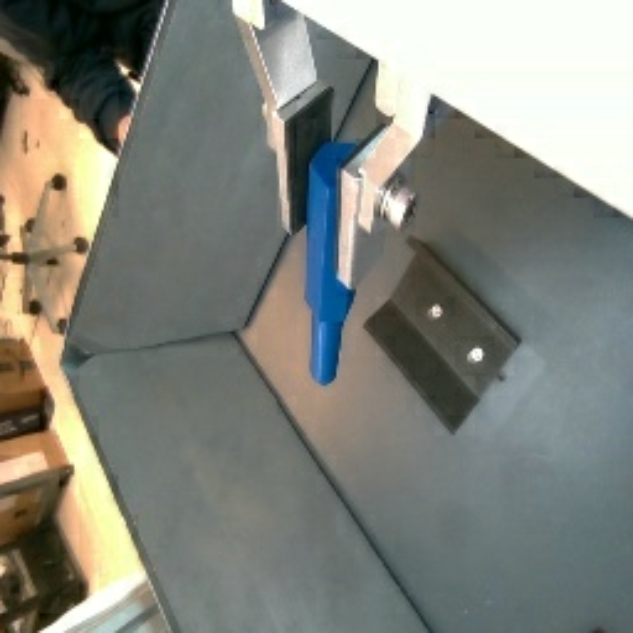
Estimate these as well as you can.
Comparing the spot at (164,137) with the spot at (228,357), the object at greater depth is the spot at (228,357).
From the look of it, the spot at (23,594) is 1990 mm from the camera.
The Euclidean distance from the spot at (532,515) to the spot at (164,137) measures 488 mm.
The camera depth at the spot at (216,92) is 436 mm.
